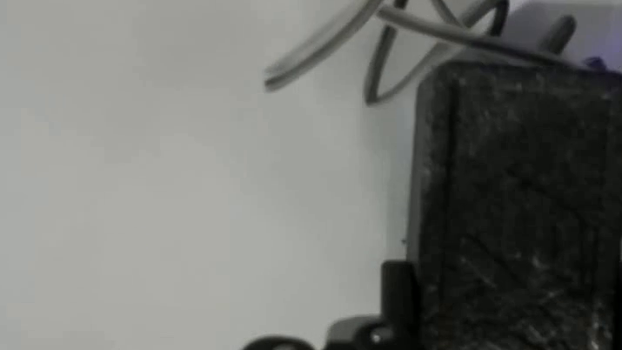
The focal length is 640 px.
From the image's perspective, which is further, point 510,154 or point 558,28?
point 558,28

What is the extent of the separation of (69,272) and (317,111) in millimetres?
85

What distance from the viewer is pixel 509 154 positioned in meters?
0.142

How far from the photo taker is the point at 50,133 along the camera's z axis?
18.8cm

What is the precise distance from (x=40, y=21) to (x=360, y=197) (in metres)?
0.098

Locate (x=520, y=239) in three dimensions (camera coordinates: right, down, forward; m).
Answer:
(0.048, 0.015, 0.142)

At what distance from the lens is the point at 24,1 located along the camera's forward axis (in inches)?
7.28

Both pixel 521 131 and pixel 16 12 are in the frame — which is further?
pixel 16 12

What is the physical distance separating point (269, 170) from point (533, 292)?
8.3 centimetres

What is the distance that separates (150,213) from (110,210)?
0.011 m

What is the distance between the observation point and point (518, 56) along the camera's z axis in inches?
6.93

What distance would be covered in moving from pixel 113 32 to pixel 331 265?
3.46 inches

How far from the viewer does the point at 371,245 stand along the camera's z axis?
0.188 m

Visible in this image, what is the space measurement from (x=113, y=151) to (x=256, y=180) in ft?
0.131

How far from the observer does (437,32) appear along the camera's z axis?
0.180 meters

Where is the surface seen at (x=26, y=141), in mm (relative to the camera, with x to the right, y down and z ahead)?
(-77, -9, 188)

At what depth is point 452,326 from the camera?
14.3cm

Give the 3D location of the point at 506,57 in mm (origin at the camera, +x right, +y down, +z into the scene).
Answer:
(55, -33, 178)

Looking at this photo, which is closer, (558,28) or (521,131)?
(521,131)

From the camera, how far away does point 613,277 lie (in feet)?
0.465

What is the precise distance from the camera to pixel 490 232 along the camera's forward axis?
5.61 inches
